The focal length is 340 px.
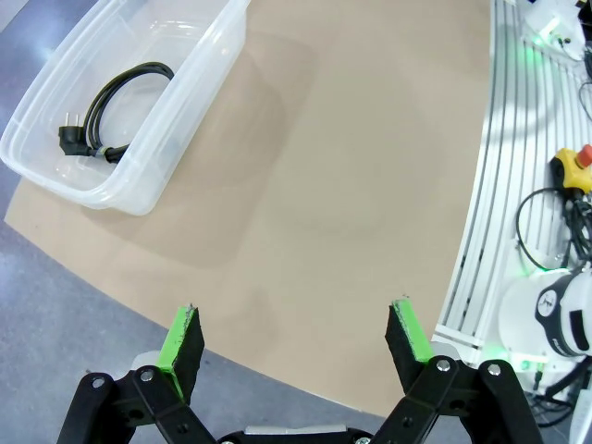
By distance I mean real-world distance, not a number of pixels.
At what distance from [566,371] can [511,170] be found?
386mm

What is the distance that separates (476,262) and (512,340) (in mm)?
146

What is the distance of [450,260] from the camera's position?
352 millimetres

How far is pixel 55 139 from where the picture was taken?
1.146 feet

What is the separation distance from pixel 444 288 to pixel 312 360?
0.541 ft

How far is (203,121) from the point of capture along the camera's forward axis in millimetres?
398

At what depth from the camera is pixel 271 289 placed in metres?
0.34

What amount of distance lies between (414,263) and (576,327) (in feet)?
0.79

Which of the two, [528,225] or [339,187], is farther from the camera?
[528,225]

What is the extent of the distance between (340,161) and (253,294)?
180 millimetres

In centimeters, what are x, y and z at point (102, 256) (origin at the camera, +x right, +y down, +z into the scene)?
(-23.0, 3.4, 35.5)

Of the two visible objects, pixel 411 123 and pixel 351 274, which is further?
pixel 411 123

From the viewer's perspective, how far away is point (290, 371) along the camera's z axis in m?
0.32

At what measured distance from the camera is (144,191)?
12.62 inches

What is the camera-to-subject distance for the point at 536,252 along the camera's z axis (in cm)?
49.5

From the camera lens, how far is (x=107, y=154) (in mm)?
348

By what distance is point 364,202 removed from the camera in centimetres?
37.0

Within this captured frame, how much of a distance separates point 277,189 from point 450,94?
0.28 meters

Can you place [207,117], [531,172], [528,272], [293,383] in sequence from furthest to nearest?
[531,172] → [528,272] → [207,117] → [293,383]

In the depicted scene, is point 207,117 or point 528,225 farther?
point 528,225

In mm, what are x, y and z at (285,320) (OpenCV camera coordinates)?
(-10, 95, 337)

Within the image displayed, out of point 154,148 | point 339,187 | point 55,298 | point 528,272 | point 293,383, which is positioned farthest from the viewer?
point 55,298

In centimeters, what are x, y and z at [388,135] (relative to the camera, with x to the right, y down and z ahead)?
(11.5, -11.4, 39.2)
